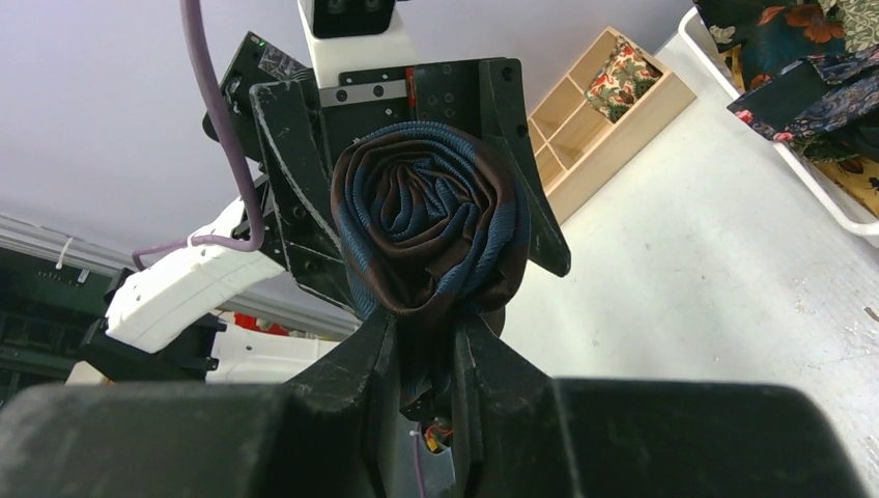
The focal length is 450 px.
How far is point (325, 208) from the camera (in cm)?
19.8
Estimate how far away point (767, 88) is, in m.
0.354
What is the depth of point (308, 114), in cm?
20.6
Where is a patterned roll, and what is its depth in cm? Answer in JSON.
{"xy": [623, 67], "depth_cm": 50.0}
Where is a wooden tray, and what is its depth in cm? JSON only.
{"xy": [580, 114], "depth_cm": 58.1}
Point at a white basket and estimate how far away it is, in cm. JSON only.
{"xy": [828, 196], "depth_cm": 29.5}
